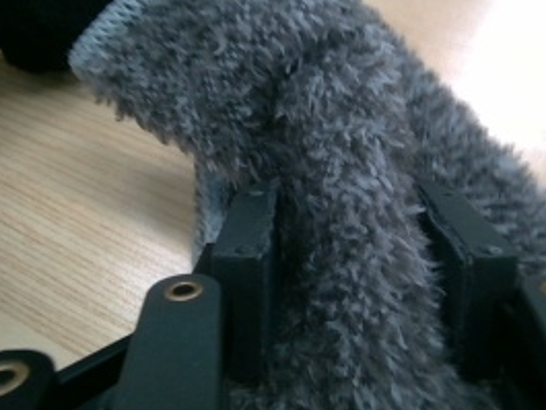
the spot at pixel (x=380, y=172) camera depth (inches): 3.3
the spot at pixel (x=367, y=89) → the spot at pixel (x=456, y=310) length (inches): 1.9
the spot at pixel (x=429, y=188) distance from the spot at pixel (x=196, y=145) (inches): 2.1
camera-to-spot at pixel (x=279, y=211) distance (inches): 3.6
